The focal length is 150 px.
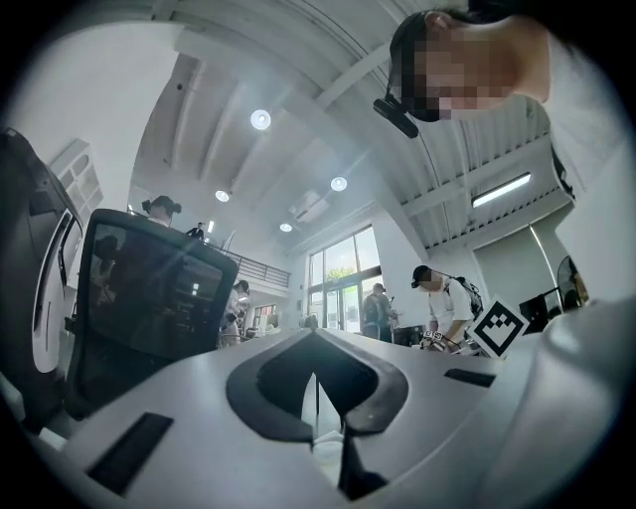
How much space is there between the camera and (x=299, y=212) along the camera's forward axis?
5.551m

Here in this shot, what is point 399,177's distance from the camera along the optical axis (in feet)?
5.567

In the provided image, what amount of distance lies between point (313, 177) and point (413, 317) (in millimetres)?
4950

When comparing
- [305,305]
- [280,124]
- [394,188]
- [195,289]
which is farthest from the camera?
[305,305]

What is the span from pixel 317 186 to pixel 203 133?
431.5 cm

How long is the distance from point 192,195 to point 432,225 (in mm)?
7672

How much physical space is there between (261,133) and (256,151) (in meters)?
0.622

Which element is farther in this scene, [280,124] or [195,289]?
[280,124]

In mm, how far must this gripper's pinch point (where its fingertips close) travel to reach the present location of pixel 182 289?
400

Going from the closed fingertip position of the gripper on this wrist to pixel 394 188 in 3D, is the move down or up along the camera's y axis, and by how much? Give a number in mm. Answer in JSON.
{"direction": "up", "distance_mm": 981}

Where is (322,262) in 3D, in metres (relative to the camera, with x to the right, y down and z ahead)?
(0.321, 0.390, 6.355)

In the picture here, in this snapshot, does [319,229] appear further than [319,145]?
Yes

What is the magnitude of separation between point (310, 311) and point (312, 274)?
1.594 metres

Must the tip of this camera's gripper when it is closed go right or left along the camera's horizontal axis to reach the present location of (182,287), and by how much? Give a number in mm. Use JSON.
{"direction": "left", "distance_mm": 348}

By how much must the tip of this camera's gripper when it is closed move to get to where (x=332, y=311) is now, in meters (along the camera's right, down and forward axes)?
(0.620, 2.033, 5.028)

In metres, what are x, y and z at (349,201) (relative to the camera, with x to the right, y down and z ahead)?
(1.210, -1.858, 5.008)

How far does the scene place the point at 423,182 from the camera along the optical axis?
1711 mm

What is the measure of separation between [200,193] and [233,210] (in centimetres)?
153.7

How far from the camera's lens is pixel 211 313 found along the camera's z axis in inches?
13.50

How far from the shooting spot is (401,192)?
75.12 inches

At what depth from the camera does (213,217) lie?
5211 mm

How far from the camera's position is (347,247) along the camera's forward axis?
5.671m

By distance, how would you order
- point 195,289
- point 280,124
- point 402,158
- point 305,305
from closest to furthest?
point 195,289 < point 402,158 < point 280,124 < point 305,305

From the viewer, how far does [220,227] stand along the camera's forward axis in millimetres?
5424

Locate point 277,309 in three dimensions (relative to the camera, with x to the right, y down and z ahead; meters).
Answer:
(-1.728, 2.597, 6.564)

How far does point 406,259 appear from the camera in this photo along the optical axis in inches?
140.16

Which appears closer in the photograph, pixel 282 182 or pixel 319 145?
pixel 319 145
